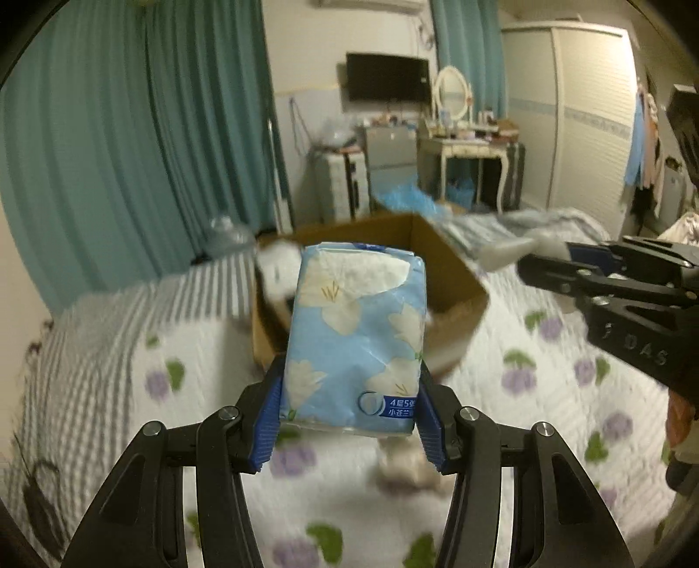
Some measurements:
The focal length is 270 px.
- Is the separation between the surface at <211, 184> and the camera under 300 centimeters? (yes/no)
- Yes
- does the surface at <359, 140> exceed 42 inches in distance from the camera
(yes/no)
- Yes
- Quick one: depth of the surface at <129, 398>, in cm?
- 25.8 centimeters
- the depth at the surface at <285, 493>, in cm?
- 20.2 centimeters
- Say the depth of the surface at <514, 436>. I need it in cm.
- 6.1 centimeters
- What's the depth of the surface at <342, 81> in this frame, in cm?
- 156.5 centimeters
